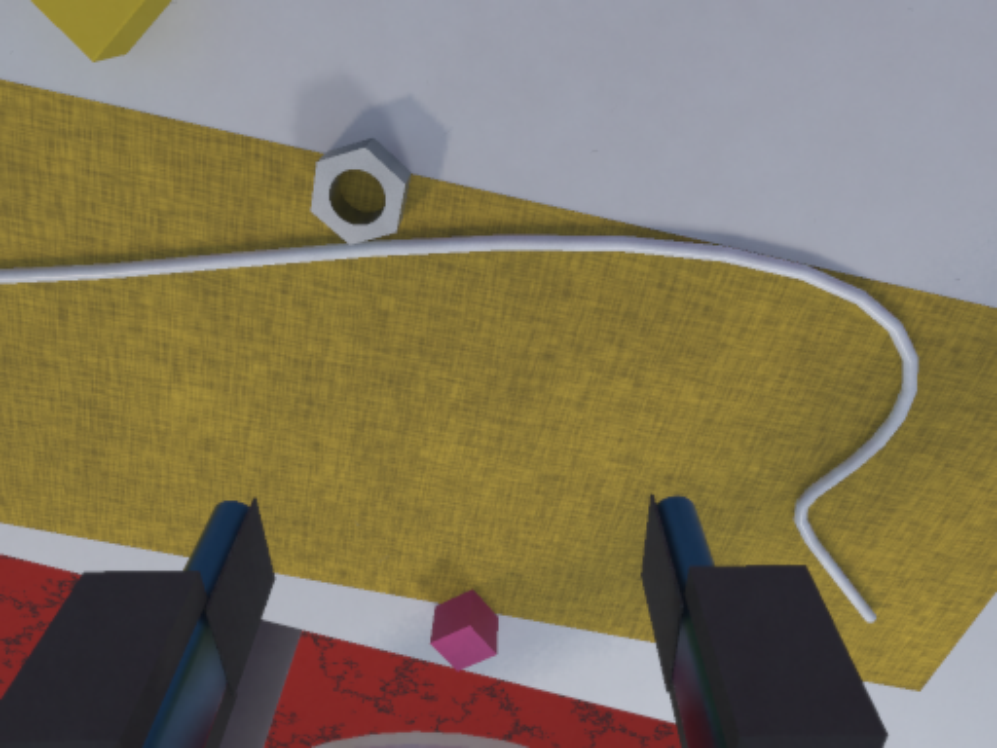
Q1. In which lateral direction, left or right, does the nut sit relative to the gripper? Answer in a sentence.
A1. I'd say left.

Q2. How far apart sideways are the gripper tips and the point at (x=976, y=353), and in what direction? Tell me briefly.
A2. 8 inches right, roughly.

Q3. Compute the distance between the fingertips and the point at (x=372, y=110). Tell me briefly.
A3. About 7 inches from the point at (x=372, y=110).

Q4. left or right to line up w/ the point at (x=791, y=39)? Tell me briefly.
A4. My answer: right.

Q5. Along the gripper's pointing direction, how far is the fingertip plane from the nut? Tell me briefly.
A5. Roughly 6 inches ahead of the tips.

